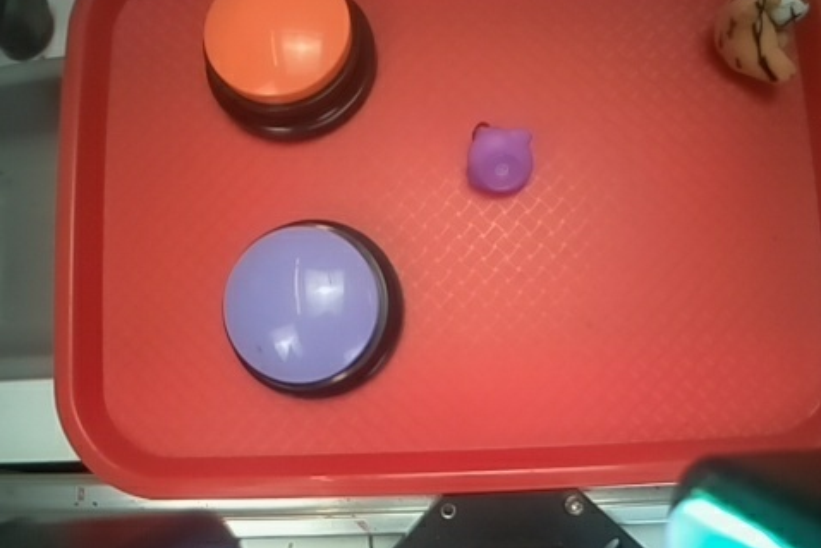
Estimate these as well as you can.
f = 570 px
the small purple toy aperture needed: 0.03 m
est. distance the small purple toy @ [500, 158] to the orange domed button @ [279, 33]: 0.12 m
